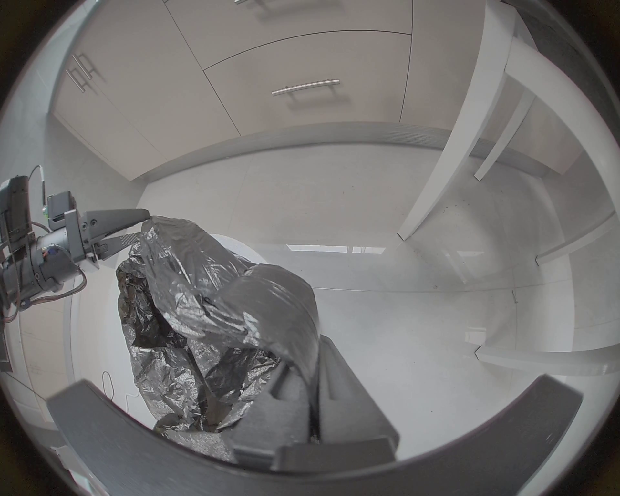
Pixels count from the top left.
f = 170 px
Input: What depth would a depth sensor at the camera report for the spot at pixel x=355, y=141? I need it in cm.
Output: The depth of the spot at pixel x=355, y=141 is 48.1 centimeters.
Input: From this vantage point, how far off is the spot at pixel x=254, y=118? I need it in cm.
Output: The z-distance from the camera to the spot at pixel x=254, y=118 is 37.4 centimeters.
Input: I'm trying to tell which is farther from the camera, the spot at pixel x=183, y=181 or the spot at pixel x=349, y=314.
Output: For the spot at pixel x=183, y=181 versus the spot at pixel x=349, y=314, the deeper object is the spot at pixel x=183, y=181.
